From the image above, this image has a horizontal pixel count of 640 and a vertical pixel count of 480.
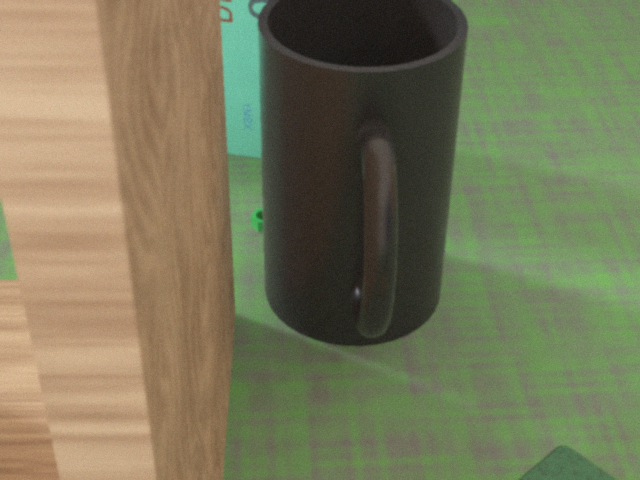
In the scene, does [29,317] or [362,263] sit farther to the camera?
[362,263]

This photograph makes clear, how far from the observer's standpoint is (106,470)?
184 mm

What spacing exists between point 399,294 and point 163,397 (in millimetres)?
187

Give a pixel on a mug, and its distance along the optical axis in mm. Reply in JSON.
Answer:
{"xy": [327, 163], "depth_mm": 337}

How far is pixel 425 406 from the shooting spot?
361mm

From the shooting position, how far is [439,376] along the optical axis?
0.37 metres

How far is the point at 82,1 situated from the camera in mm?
131

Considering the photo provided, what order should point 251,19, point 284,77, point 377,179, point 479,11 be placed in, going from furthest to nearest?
point 479,11 → point 251,19 → point 284,77 → point 377,179

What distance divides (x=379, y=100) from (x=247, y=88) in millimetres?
144

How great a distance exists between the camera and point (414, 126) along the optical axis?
0.33 metres

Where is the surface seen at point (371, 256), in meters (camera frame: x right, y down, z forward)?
(0.015, 0.005, 0.313)

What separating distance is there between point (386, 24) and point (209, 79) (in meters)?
0.11

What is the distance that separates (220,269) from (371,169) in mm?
55

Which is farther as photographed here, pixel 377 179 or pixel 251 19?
pixel 251 19

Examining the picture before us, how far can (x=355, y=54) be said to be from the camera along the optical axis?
38.3cm

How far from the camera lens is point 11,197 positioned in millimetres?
149

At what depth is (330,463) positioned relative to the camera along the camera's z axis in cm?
34.1

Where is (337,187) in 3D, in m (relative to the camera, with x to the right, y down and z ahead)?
(0.006, -0.017, 0.342)
